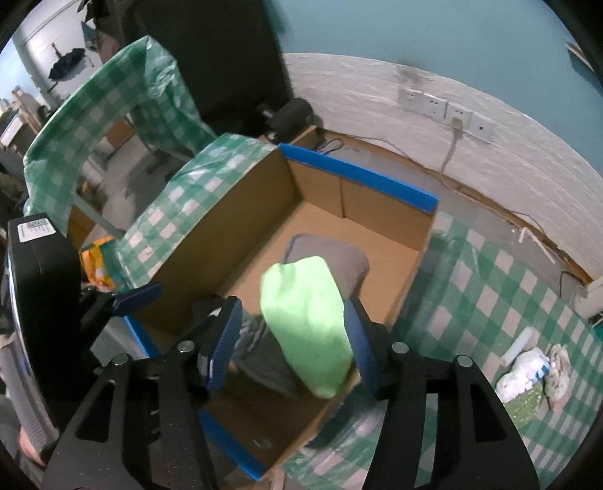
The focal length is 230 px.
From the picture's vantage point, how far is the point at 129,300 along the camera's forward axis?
153mm

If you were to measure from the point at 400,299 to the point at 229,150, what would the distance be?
18.24 inches

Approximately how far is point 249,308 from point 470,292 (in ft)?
0.977

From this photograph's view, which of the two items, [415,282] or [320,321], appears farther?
[415,282]

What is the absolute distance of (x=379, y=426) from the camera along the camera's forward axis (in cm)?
18.3

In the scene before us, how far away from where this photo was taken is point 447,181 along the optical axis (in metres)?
0.721

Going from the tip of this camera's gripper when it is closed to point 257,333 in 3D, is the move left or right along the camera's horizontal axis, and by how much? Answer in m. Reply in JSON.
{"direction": "left", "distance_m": 0.036}

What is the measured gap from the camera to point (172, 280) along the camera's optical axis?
0.840 ft

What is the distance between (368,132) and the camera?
2.744ft

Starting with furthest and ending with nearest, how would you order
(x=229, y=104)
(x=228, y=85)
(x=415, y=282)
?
(x=229, y=104) → (x=228, y=85) → (x=415, y=282)

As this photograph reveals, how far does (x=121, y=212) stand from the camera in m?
1.175

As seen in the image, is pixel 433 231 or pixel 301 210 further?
pixel 301 210

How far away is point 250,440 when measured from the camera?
16.3 cm

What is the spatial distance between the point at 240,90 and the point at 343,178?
0.704 meters

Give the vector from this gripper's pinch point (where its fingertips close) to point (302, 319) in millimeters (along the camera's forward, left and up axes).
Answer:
(97, -10, -39)

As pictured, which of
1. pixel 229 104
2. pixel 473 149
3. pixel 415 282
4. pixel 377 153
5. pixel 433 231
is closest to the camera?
pixel 415 282

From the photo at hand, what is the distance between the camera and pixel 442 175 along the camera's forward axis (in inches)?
28.62

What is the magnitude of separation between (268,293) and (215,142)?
0.419 meters

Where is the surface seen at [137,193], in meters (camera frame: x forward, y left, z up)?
(1.213, 0.972, 0.320)

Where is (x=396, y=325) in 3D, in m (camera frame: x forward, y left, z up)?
(0.246, -0.125, -0.096)

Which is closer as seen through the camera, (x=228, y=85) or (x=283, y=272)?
(x=283, y=272)

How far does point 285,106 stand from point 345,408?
0.980 m

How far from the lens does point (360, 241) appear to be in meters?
0.319

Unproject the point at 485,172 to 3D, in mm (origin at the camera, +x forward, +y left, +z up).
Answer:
(569, -672, 250)

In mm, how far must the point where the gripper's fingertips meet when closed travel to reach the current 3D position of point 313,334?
98

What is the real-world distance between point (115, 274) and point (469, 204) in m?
1.398

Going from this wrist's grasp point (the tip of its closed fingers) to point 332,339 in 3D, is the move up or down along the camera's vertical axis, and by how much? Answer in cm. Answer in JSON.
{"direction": "down", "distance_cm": 5.5}
